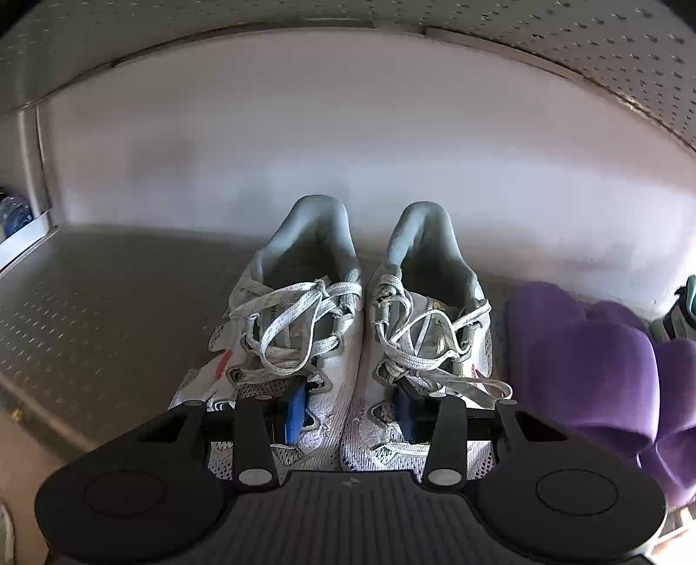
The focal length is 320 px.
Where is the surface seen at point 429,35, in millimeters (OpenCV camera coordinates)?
(75, -244, 221)

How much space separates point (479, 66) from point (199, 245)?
34.5 centimetres

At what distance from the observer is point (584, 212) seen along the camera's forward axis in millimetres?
306

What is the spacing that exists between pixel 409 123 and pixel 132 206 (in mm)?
394

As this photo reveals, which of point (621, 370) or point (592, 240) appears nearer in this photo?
point (621, 370)

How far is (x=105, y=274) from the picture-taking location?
0.863 feet

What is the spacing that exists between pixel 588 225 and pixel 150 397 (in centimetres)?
46.5

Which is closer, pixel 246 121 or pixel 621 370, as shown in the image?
pixel 621 370

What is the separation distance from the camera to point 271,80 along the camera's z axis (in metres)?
0.290

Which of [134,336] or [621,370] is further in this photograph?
[134,336]

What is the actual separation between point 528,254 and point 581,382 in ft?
0.749

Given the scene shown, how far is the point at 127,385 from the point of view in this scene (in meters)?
0.168

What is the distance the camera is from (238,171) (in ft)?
1.155

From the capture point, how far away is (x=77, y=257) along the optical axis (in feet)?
0.943

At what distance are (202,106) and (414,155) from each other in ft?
0.841

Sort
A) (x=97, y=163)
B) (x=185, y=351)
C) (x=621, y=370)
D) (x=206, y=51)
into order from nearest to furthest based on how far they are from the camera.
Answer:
(x=621, y=370) < (x=185, y=351) < (x=206, y=51) < (x=97, y=163)

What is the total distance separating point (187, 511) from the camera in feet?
0.136

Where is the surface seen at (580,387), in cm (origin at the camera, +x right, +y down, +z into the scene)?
(14.5, 5.5, 16.0)

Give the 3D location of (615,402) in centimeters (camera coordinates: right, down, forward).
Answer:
(16.1, 6.2, 13.9)

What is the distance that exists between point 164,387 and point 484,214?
0.349 meters

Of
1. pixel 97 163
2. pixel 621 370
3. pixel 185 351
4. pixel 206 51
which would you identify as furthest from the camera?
pixel 97 163

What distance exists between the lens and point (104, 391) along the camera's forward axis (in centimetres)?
16.0

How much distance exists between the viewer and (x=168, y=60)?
10.68 inches
